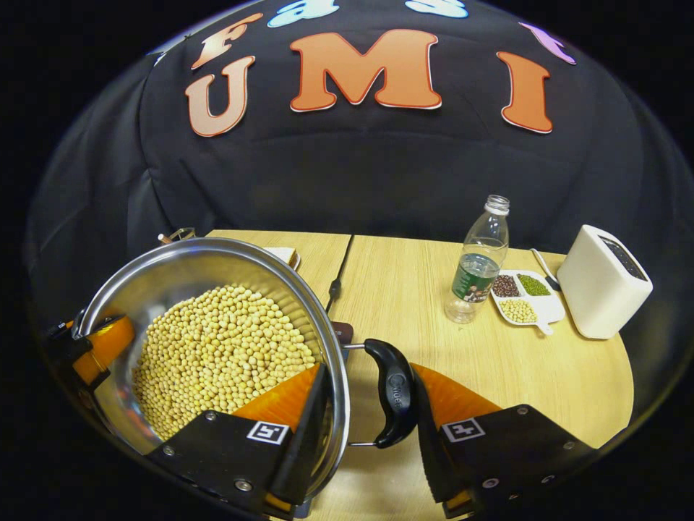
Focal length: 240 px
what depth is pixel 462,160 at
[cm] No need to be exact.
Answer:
45 cm.
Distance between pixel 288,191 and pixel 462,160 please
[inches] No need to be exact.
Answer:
17 in.
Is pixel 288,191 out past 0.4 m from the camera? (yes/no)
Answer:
Yes.
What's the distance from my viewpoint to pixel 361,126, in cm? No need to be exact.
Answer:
46 cm.
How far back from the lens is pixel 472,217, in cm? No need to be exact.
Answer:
52 cm.
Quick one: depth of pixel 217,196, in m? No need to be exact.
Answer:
0.65 m.
